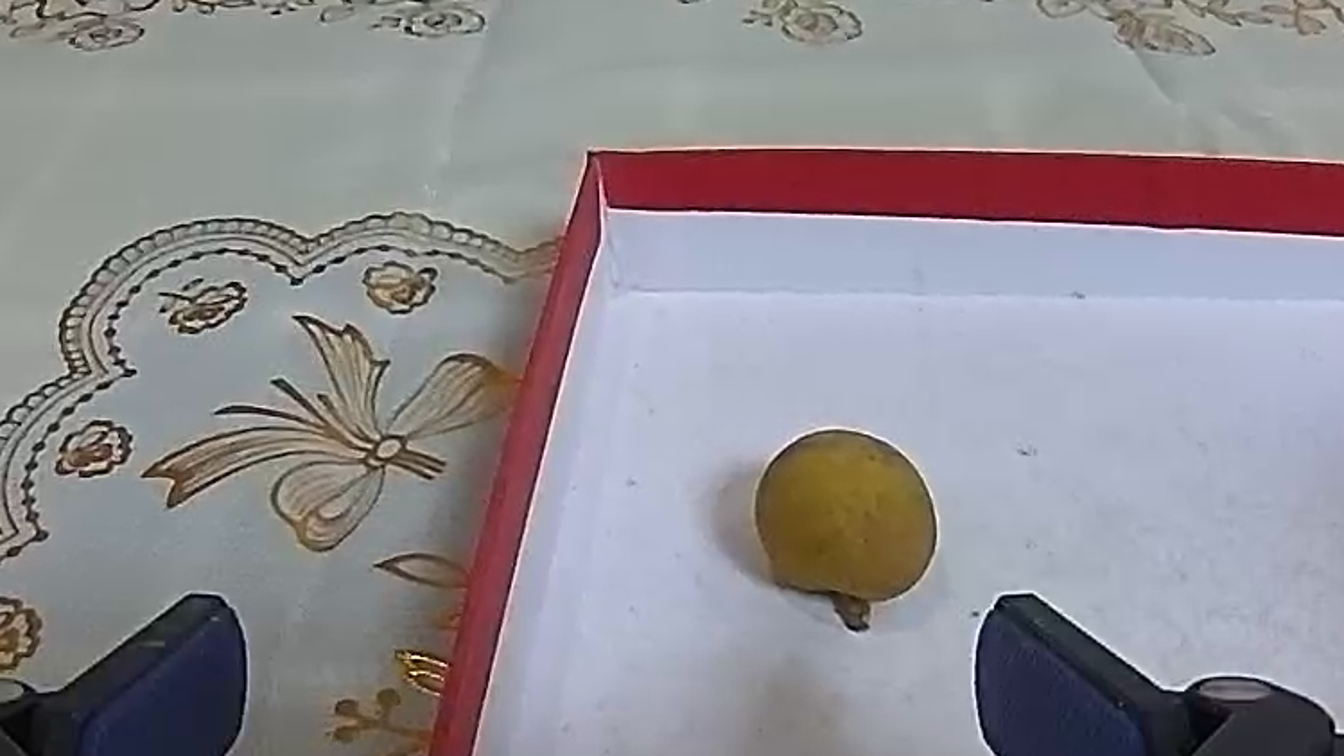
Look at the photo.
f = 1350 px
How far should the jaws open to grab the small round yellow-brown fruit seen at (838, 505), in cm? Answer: 3.2
